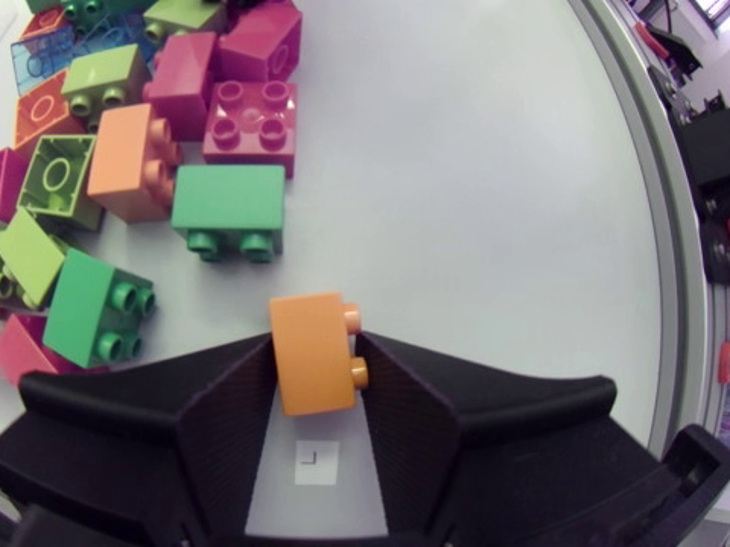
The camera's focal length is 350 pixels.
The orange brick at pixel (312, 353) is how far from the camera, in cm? 8.9
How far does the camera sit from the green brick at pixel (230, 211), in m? 0.092
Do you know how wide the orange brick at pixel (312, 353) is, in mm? 20
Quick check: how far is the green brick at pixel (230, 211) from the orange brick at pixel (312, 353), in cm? 4.4
